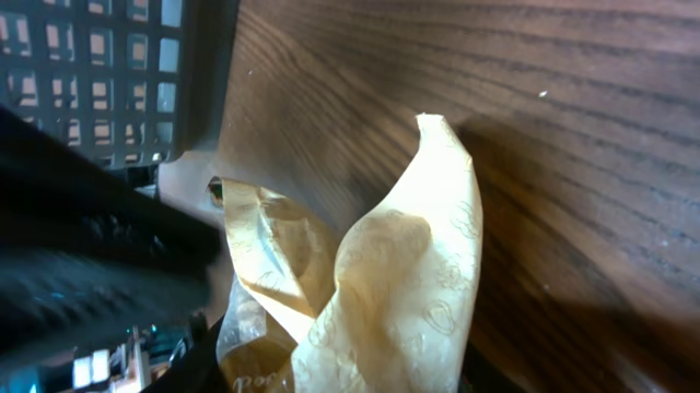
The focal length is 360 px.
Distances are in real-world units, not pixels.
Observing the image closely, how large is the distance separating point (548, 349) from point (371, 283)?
0.208ft

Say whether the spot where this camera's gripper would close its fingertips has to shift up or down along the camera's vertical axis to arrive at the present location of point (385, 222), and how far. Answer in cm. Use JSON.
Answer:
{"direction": "up", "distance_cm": 2.8}

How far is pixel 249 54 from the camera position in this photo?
284 millimetres

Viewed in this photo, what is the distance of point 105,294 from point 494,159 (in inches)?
4.57

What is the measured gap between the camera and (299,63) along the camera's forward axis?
0.22 meters

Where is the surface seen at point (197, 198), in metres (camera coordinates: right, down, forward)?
(-0.191, 0.004, 0.453)

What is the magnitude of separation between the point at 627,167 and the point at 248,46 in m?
0.27

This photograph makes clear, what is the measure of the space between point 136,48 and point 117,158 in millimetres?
103

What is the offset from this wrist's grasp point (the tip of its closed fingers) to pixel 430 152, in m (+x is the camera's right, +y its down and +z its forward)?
(0.024, -0.047, 0.005)

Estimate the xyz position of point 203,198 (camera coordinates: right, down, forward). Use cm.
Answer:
(-17.2, 0.4, 42.6)

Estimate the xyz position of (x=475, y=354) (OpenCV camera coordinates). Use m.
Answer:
(0.025, 0.031, 0.068)

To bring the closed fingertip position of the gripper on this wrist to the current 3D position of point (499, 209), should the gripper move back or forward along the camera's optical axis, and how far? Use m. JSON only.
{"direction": "forward", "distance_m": 0.018}

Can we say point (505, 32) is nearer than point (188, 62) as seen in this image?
Yes

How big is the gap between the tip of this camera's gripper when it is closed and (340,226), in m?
0.09

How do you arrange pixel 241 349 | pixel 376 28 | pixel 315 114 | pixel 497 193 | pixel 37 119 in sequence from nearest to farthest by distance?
1. pixel 241 349
2. pixel 497 193
3. pixel 376 28
4. pixel 315 114
5. pixel 37 119

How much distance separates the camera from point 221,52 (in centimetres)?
31.5

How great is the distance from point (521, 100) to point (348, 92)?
9.1 centimetres

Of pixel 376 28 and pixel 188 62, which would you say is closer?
pixel 376 28

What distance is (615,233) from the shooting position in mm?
87

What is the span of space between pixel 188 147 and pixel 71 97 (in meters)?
0.10

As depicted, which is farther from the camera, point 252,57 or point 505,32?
point 252,57

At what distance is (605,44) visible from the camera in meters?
0.09

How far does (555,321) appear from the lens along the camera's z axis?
3.92 inches

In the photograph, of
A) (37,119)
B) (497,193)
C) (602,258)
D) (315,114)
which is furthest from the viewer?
(37,119)

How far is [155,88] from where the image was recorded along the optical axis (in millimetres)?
301

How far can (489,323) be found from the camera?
11.6cm

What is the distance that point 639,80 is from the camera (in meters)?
0.08
